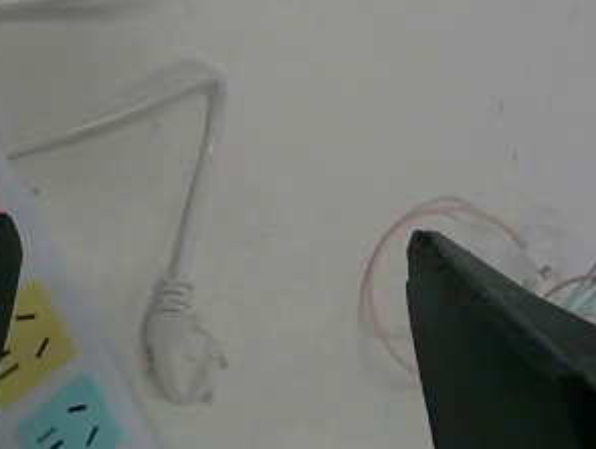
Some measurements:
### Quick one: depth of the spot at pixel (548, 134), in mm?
about 573 millimetres

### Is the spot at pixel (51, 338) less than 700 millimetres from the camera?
yes

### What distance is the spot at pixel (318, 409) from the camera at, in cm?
about 42.8 centimetres

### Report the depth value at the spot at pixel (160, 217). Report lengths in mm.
about 352 millimetres

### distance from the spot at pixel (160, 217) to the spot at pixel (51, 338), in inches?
about 3.4 inches

